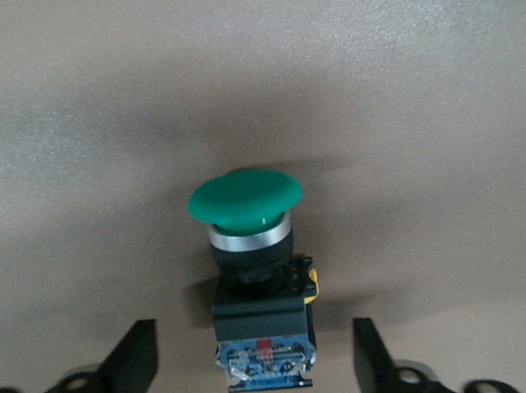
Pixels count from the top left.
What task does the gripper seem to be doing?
Reaching to grasp a push button switch
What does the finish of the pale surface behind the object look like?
Finely grained, with a slight sheen
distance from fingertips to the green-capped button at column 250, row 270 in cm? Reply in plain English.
The green-capped button at column 250, row 270 sits 4.7 cm from the gripper's fingertips.
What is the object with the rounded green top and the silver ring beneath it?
It is a mushroom-head push button switch.
